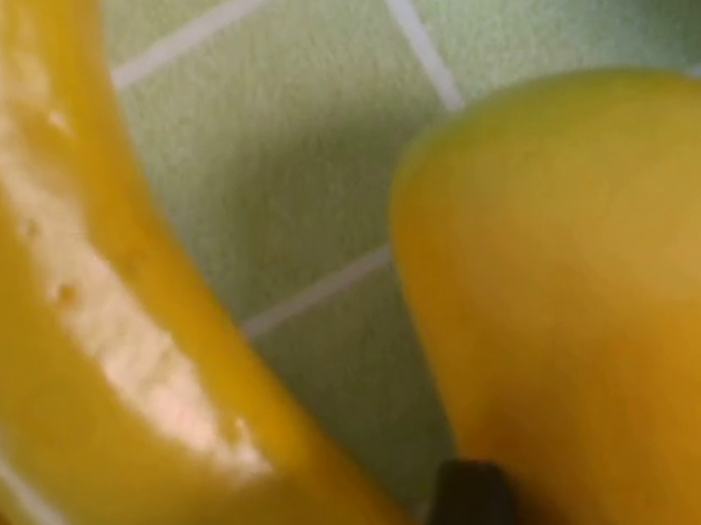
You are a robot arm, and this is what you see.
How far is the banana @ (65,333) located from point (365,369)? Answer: Approx. 56 millimetres
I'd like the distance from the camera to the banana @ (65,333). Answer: Approx. 111 millimetres
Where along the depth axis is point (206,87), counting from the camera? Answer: Approx. 151 millimetres
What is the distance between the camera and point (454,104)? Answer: Approx. 147 millimetres
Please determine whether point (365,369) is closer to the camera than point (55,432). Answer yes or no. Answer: No
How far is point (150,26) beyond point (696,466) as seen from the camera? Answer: Approx. 57 millimetres
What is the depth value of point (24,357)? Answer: Approx. 111 millimetres
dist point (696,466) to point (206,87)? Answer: Approx. 89 millimetres
